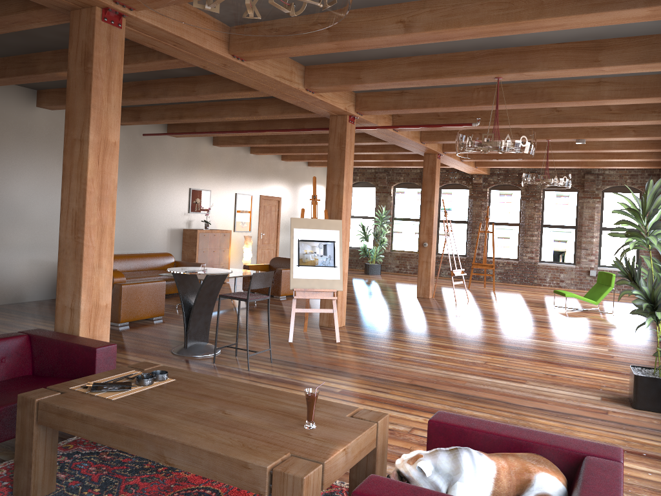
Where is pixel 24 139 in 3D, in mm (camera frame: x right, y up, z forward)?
(-4819, 1296, 8998)

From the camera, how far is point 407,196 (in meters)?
17.7

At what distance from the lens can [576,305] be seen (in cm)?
1234

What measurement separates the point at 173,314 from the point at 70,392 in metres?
5.69

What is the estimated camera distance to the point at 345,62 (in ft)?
21.7

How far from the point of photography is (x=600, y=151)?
35.6 ft

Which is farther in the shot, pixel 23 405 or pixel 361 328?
pixel 361 328

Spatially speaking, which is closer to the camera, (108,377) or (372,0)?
(108,377)

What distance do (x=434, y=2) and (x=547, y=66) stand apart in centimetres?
164

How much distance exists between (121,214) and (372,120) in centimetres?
522

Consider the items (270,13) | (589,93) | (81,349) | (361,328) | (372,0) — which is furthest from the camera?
(361,328)

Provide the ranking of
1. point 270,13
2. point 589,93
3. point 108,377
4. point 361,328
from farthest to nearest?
point 361,328 > point 589,93 > point 108,377 > point 270,13

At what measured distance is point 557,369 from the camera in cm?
649

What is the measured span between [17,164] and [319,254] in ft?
16.8

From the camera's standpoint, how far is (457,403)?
5020mm

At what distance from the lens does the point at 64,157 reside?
445 centimetres

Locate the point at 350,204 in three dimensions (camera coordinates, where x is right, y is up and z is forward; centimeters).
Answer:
(29, 25, 845)

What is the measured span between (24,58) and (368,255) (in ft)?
41.1

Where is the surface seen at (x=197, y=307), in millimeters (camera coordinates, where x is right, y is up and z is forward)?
(-1461, -949, 6299)

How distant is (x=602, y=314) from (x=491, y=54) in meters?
7.32

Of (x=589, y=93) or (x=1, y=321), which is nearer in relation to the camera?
(x=589, y=93)

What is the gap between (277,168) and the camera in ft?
51.0

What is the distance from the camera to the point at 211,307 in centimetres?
652
